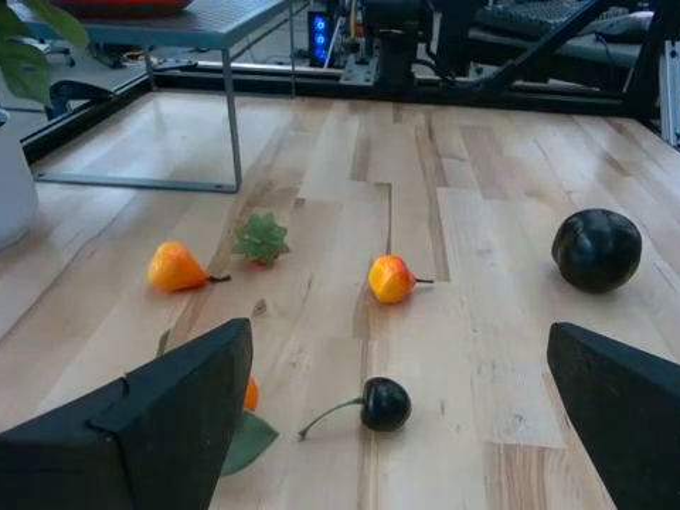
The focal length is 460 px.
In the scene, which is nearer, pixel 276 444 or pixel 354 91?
pixel 276 444

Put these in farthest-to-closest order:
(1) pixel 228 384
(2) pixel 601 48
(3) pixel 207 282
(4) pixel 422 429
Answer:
(2) pixel 601 48 → (3) pixel 207 282 → (4) pixel 422 429 → (1) pixel 228 384

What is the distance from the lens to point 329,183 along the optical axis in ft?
1.339

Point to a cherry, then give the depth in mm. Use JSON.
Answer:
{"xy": [384, 404], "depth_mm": 199}

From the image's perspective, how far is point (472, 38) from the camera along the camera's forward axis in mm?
873

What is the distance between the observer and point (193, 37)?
0.361 m

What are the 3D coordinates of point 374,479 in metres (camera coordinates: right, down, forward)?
(0.014, 0.089, 0.180)

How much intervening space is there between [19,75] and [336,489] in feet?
1.086

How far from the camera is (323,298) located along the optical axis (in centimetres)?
27.4

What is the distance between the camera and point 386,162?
455 mm

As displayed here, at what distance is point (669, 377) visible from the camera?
2.89 inches

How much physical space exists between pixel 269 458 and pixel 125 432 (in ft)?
0.463

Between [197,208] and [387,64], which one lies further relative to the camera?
[387,64]

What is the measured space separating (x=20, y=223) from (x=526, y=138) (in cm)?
48.9

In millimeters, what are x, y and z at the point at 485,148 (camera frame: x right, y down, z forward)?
(160, -117, 497)

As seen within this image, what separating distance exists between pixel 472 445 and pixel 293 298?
13.0cm

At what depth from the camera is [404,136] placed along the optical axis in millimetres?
512

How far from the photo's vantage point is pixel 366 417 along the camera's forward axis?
0.196 m
